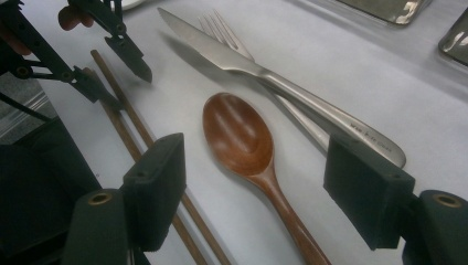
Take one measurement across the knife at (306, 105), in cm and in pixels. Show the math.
True size ≈ 19.9 cm
Endpoints: (173, 30), (406, 162)
Apparent size = √((406 - 173)² + (162 - 30)²) = 268 px
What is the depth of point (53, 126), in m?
0.291
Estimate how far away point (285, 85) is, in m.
0.176
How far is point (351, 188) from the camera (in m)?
0.083
